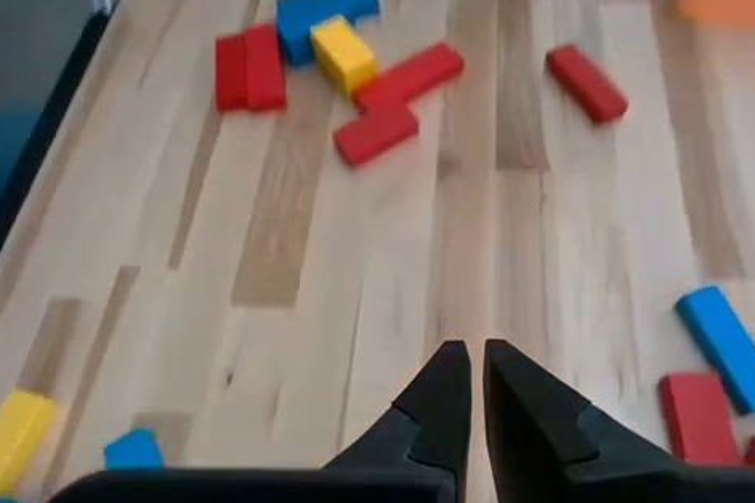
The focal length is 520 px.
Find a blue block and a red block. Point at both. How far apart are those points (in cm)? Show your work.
Blue block: pixel (726, 345), depth ≈ 30.1 cm
Red block: pixel (577, 72), depth ≈ 40.0 cm
Offset in the image plane ≈ 20.5 cm
Depth offset = 40.0 − 30.1 = 9.9 cm
Total distance = √(offset in the image plane² + depth offset²) = √(20.5² + 9.9²) = 22.8 cm
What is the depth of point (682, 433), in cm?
28.3
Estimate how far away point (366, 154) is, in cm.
38.5
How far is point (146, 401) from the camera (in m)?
0.324
